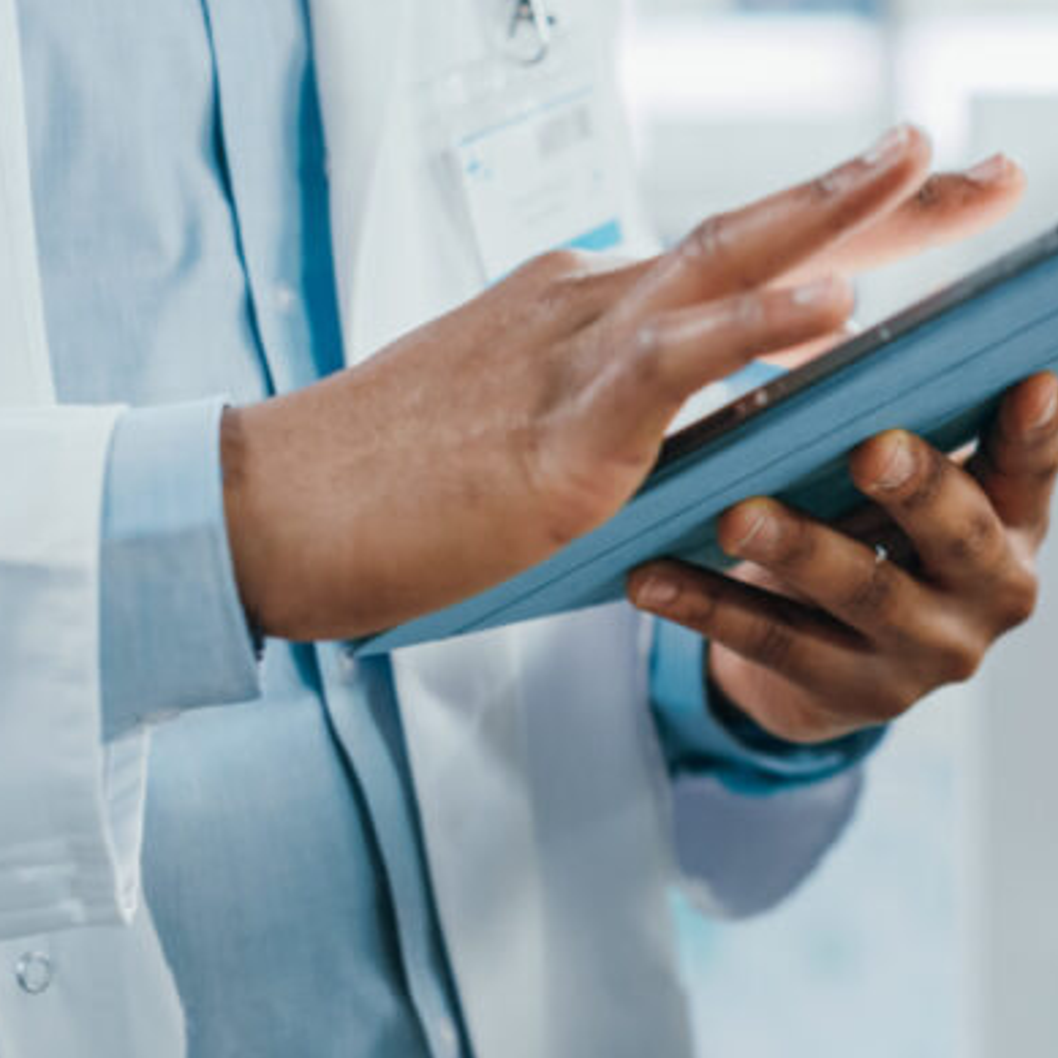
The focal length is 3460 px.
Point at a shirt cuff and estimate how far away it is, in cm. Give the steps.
Pixel: (169, 572)
Edge pixels: (167, 406), (169, 716)
Span in pixels = √((169 - 167)² + (716 - 406)²) = 310 px
True span ≈ 6.9 cm
Distance from the camera = focal length · true span / span in pixels = 3460 · 6.9 / 310 = 77.0 cm
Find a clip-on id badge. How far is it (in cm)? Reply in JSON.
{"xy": [537, 140], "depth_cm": 103.7}
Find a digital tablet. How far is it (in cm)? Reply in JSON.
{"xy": [947, 373], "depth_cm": 78.9}
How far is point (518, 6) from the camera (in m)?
1.037
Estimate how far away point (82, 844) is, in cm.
79.2
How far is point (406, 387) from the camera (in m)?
0.753
